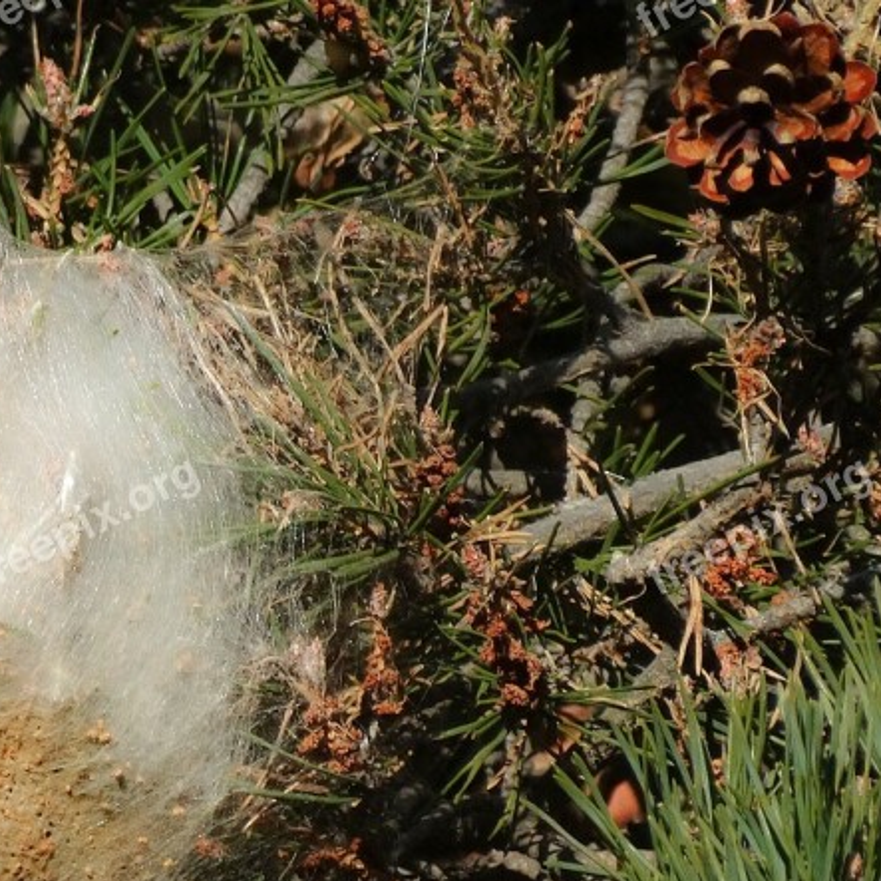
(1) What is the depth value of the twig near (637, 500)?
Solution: approx. 65.8 cm
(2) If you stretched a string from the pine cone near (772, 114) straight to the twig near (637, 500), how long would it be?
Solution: approx. 12.1 cm
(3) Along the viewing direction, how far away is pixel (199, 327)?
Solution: approx. 66.6 cm
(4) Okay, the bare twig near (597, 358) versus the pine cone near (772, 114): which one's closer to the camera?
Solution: the pine cone
